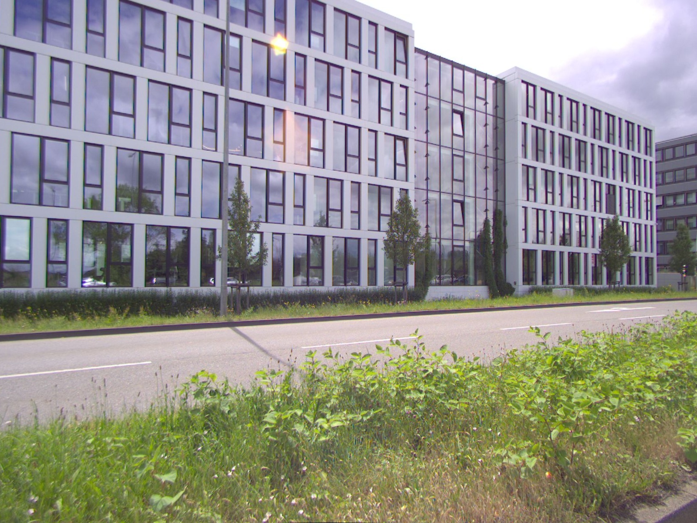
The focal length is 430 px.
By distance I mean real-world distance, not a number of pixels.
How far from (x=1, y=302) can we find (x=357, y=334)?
52.5 feet

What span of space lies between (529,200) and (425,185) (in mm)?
11251

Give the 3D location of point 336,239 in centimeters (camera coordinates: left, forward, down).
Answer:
(82, 2845, -141)

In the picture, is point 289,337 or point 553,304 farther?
point 553,304

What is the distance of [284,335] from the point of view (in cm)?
911

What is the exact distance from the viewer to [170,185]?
21.6 metres

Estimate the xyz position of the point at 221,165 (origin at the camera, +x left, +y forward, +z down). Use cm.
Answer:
(364, 1217, -264)

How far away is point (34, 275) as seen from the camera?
60.2 ft

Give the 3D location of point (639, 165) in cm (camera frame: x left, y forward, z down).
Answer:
(-3255, 4937, -1033)

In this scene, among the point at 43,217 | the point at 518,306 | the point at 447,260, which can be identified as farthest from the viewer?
the point at 447,260

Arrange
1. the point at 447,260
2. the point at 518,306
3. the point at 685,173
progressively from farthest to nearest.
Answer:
the point at 685,173 > the point at 447,260 > the point at 518,306

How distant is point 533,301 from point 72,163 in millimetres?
21066

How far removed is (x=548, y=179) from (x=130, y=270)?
36043mm

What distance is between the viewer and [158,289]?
20939 millimetres

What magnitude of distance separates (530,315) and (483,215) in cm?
2429

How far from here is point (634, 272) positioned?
48174mm

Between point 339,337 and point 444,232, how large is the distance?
31.3 meters

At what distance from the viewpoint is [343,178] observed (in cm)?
2748

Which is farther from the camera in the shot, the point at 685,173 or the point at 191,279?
the point at 685,173

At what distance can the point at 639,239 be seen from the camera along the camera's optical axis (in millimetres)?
48972

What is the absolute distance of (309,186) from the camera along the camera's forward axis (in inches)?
1024

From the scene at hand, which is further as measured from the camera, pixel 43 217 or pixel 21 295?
pixel 43 217

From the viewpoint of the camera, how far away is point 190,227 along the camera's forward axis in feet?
72.5
